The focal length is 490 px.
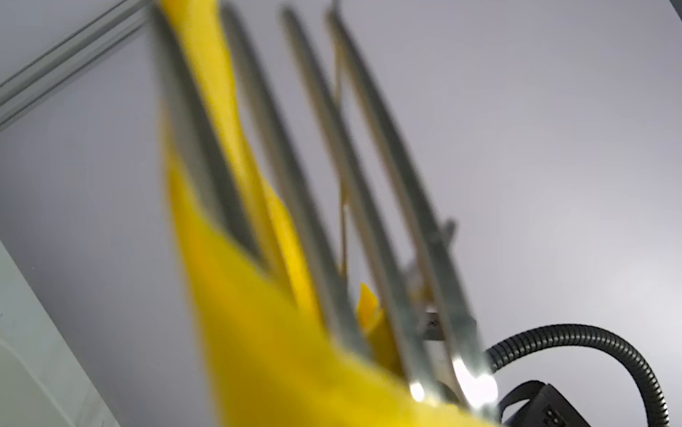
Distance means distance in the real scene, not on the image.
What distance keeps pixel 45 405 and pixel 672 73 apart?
2.805ft

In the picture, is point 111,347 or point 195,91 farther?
point 111,347

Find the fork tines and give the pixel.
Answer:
[351, 183]

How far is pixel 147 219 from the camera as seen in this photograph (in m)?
0.718

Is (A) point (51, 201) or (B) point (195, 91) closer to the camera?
(B) point (195, 91)

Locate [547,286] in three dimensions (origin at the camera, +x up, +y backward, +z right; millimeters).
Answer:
(-101, -685, 300)

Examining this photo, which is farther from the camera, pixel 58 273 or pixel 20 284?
pixel 58 273

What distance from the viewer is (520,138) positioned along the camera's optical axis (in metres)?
0.701

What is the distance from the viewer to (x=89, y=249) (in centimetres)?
71.7

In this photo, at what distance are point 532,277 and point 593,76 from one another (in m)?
0.283

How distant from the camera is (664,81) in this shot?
0.696 meters

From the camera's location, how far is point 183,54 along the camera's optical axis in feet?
0.244

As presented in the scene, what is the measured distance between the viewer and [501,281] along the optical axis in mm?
689

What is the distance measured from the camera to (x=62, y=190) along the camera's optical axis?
72.5 cm

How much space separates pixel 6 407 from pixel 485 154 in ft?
2.007

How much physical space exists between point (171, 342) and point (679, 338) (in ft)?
2.416

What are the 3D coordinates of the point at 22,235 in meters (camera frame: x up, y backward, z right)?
(-0.033, -0.721, -0.441)

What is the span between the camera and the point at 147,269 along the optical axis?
0.713 meters
